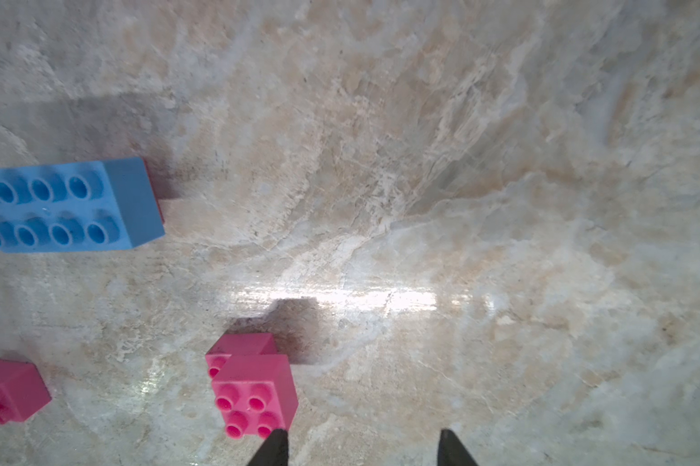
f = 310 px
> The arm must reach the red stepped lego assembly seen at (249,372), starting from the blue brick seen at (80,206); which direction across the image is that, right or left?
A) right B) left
A)
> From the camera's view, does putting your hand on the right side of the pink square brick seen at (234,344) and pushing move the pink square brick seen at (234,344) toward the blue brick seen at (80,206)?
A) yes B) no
A)
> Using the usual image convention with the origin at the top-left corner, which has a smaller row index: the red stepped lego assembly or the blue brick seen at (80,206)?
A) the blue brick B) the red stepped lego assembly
A)
